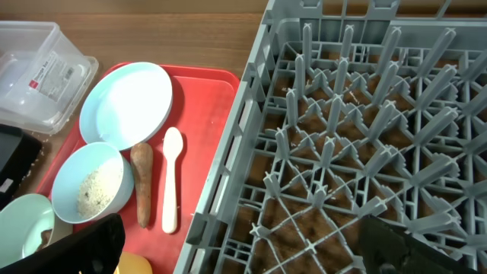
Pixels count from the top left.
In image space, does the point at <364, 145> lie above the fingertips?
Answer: yes
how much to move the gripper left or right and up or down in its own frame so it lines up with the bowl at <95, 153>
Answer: left: 231mm, then down: 114mm
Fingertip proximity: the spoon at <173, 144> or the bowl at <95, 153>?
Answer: the spoon
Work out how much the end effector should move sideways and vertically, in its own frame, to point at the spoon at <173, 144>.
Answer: left: 109mm, then down: 102mm
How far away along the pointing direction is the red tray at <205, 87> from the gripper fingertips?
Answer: about 357mm
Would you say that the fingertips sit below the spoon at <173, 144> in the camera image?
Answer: yes
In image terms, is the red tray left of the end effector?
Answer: yes
